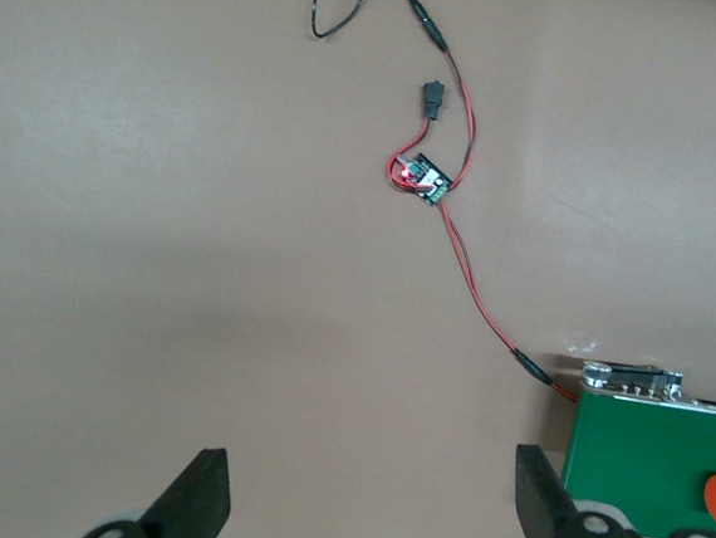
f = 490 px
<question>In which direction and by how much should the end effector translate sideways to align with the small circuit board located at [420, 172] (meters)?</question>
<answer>right: 0.025</answer>
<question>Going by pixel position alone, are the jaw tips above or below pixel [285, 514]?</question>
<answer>above</answer>
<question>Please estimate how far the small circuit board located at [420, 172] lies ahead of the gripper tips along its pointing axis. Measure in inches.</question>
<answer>14.8</answer>
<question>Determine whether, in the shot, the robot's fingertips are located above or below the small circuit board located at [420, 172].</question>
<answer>below</answer>
